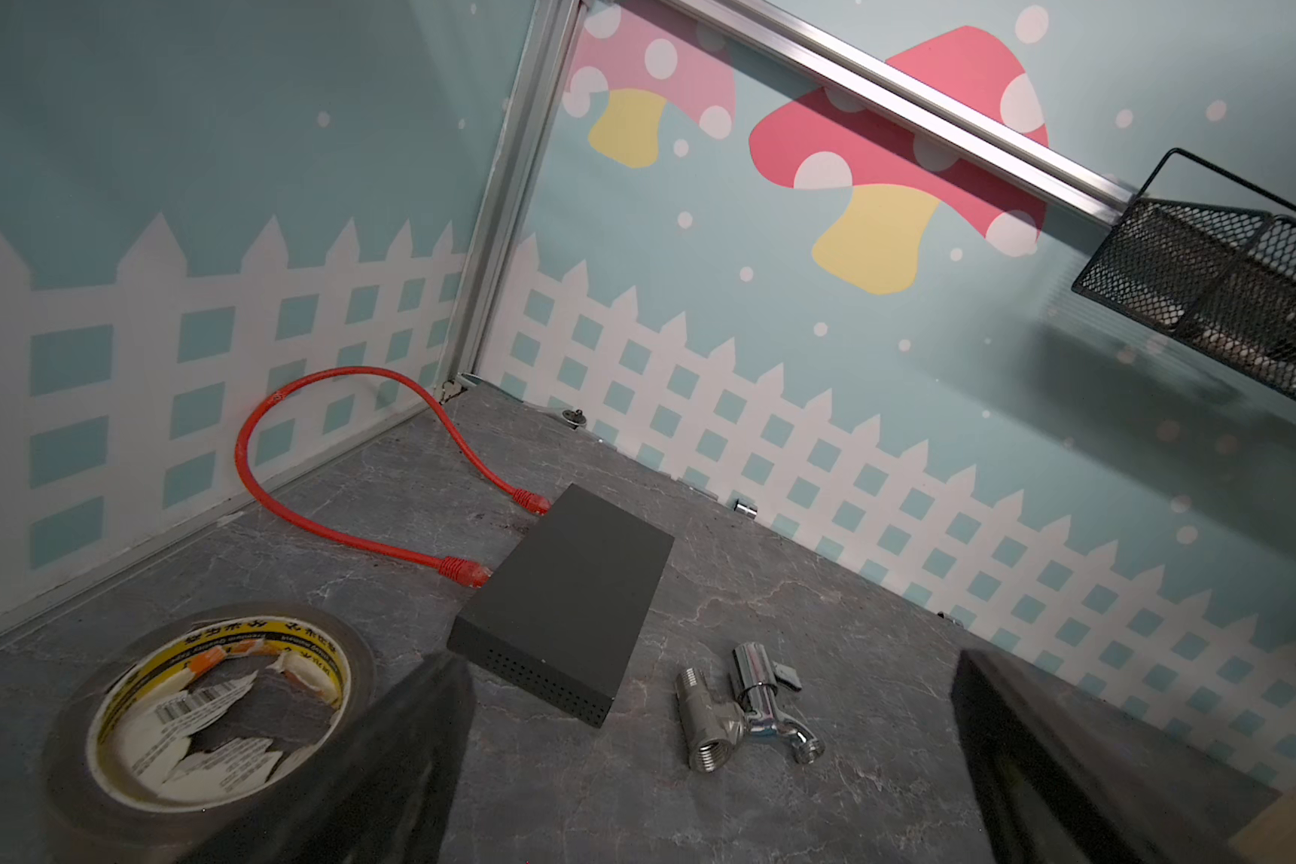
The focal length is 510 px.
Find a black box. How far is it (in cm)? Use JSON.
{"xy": [550, 627], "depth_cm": 30.2}
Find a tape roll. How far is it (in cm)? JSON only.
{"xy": [113, 821], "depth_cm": 17.3}
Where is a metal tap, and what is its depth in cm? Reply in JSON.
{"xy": [721, 724], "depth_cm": 30.3}
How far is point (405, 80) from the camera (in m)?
0.352
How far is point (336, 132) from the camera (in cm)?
31.8
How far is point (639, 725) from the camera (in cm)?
30.5
